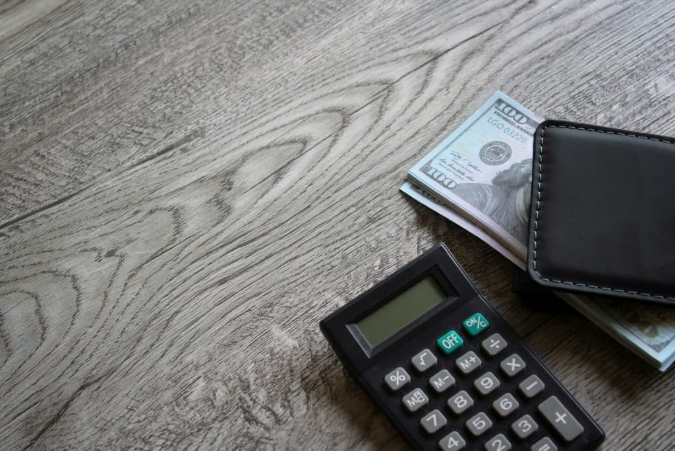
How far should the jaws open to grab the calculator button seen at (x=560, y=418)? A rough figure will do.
0.01 metres

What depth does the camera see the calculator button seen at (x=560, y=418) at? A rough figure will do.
0.45 metres

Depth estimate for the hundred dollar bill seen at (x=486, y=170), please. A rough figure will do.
0.52 metres

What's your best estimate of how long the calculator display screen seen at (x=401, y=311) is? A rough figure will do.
0.04 metres

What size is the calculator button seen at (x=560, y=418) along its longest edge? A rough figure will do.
0.02 metres

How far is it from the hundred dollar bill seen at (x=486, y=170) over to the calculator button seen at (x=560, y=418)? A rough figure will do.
0.14 metres

